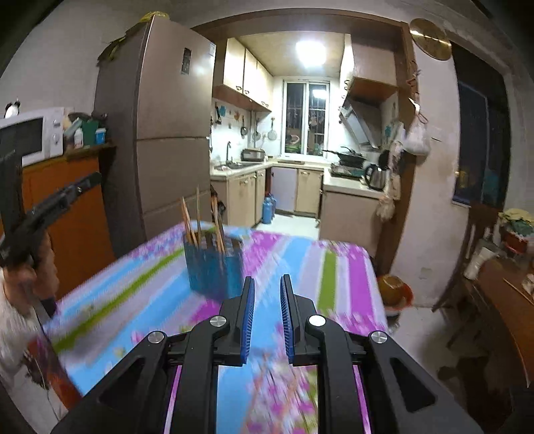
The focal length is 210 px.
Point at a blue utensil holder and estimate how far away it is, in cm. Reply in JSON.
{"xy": [216, 273], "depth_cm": 40.4}
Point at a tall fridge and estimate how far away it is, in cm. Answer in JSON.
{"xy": [154, 86], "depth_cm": 68.9}
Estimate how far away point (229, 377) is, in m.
0.27
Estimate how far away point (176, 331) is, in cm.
34.3
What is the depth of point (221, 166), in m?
2.28
